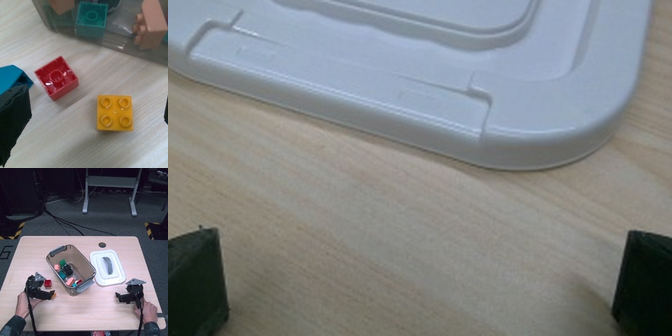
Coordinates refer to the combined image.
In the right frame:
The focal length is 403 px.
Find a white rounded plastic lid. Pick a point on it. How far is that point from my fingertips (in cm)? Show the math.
Where the fingertips would meet: at (415, 238), depth: about 11.2 cm
White rounded plastic lid: at (409, 58), depth: about 12.6 cm
Ahead = object depth - fingertip depth = 12.6 - 11.2 = 1.4 cm
Right of the fingertips: about -0.1 cm
Down from the fingertips: about -5.6 cm
Total distance = sqrt(ahead^2 + right^2 + down^2) = sqrt(1.4^2 + (-0.1)^2 + (-5.6)^2) = 5.8 cm
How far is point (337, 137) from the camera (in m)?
0.12
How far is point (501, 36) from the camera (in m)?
0.13
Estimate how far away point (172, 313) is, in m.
0.06
